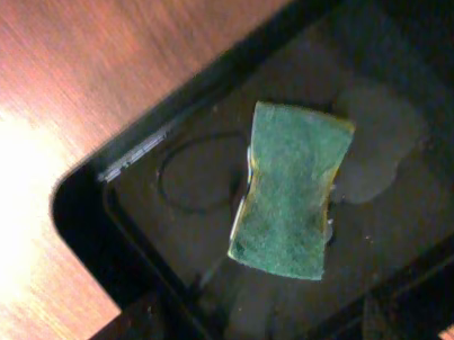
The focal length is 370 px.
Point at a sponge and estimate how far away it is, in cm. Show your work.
Position in the image: (301, 141)
Edge pixels: (271, 273), (306, 109)
Span in the image = sqrt((306 - 271)^2 + (273 - 109)^2) = 168 px
Physical span ≈ 9.1 cm
Distance from the camera = focal length * physical span / span in the image = 370 * 9.1 / 168 = 20.0 cm
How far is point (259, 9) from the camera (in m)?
0.217
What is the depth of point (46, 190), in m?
0.232
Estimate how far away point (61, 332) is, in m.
0.244
